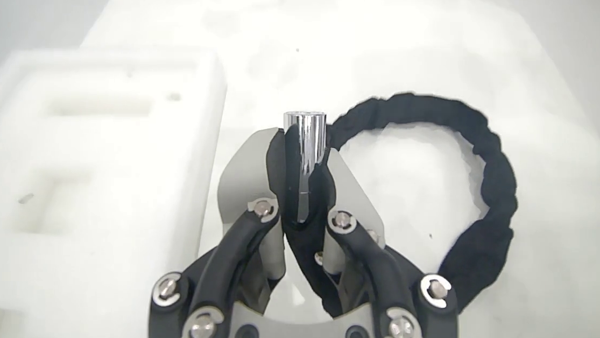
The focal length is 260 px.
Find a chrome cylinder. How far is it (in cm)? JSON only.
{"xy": [305, 144], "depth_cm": 11.0}
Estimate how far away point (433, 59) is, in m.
0.308
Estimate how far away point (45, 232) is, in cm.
16.3
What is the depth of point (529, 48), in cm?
33.0
